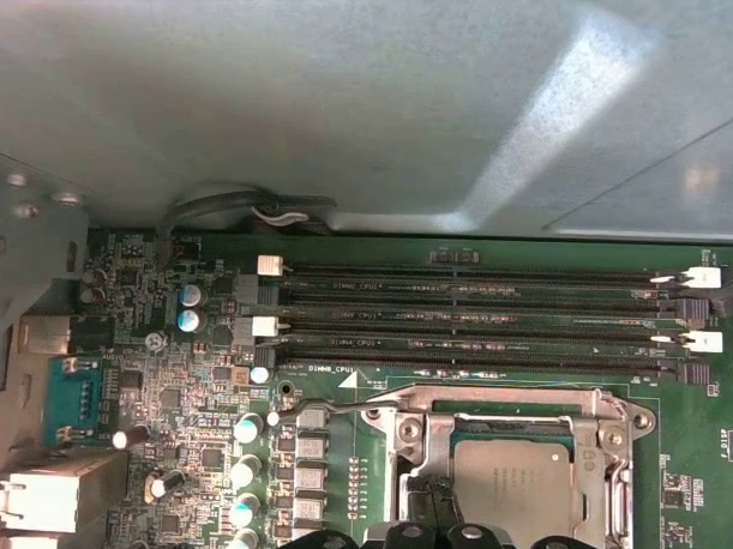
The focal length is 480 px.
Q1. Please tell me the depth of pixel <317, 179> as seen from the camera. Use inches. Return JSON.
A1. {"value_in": 5.0}

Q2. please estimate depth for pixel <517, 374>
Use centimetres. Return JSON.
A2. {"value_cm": 16.8}

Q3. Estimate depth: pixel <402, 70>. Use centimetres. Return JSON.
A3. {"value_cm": 7.1}

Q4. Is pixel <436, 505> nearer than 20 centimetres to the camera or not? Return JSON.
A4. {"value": true}

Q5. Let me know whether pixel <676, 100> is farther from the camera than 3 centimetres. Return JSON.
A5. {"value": true}

